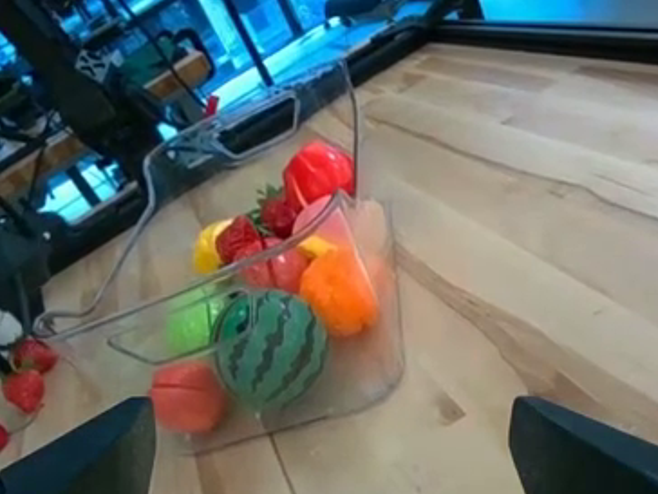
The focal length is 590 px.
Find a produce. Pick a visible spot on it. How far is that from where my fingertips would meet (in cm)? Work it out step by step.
Where the fingertips would meet: pixel (351, 424), depth ≈ 10.9 cm
Produce: pixel (190, 402), depth ≈ 31.7 cm
Ahead = object depth − fingertip depth = 31.7 − 10.9 = 20.8 cm
Right of the fingertips ≈ -6.6 cm
Down from the fingertips ≈ 2.4 cm
Distance = √(ahead² + right² + down²) = √(20.8² + (-6.6)² + 2.4²) = 22.0 cm
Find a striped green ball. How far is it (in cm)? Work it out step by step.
Position in the image: (270, 353)
Edge pixels: (271, 290), (271, 408)
Apparent span = 408 − 290 = 118 px
Physical span ≈ 6.0 cm
Depth = focal length × physical span ÷ apparent span = 590 × 6.0 ÷ 118 = 30.0 cm
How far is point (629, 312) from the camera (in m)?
0.27
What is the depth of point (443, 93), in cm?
56.8
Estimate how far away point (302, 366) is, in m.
0.29
